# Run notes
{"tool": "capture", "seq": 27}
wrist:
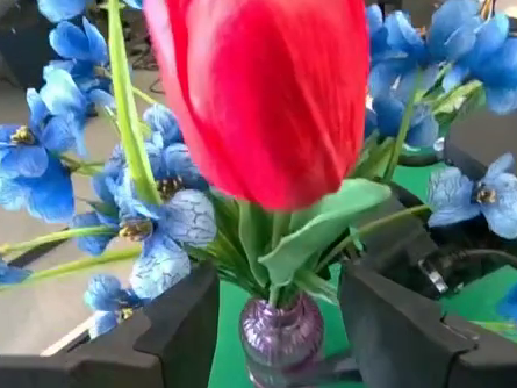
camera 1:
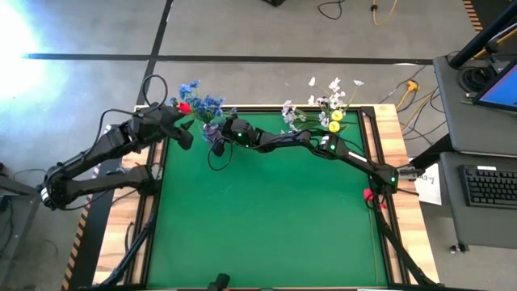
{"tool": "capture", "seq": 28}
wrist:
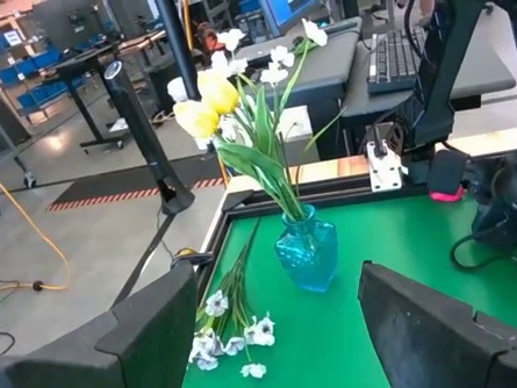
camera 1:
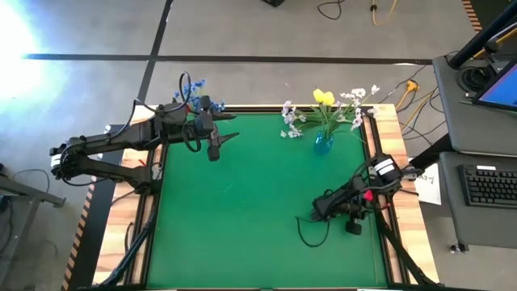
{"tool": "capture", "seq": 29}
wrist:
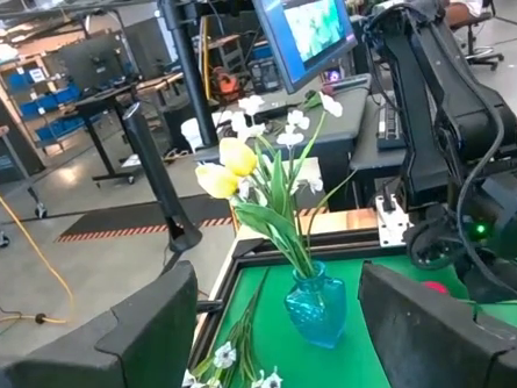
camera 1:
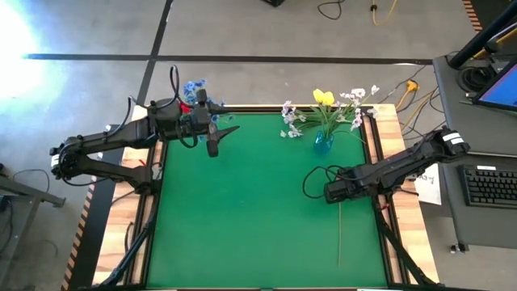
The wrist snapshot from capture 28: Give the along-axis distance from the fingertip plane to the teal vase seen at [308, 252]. About 34.6 centimetres, forward only.
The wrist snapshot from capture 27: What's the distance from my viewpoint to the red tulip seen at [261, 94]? Roughly 5.4 centimetres from the viewpoint.
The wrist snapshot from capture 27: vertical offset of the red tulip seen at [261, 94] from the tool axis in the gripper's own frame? Around 5.3 centimetres up, I think.
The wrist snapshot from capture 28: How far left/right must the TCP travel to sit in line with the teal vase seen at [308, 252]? About 6.8 centimetres right.
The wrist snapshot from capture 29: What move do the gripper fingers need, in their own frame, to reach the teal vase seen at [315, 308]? It needs 7.9 centimetres right, 23.4 centimetres down and 32.9 centimetres forward.
